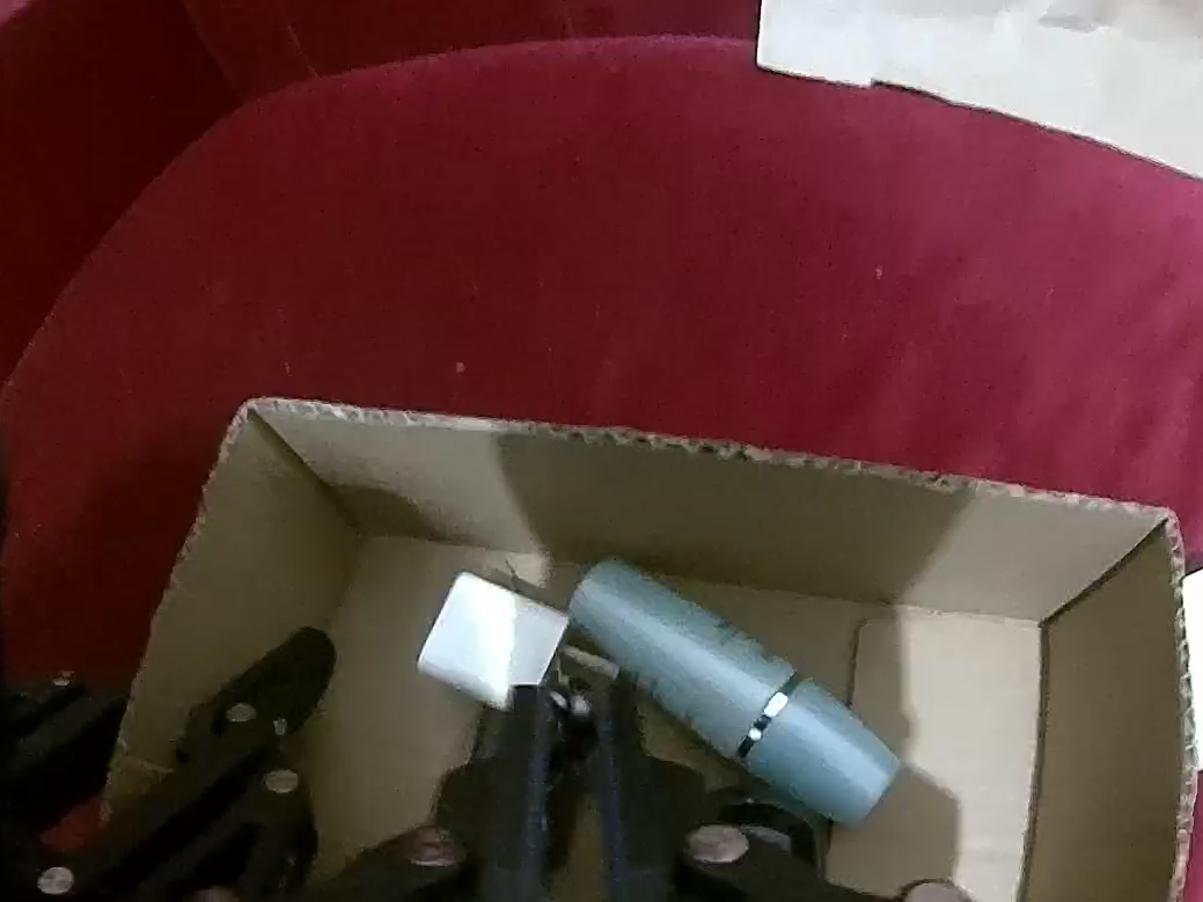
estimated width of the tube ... 1 inch
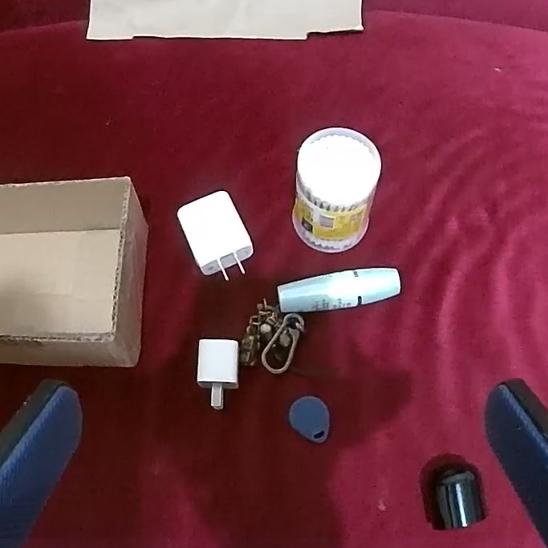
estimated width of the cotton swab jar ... 2 inches
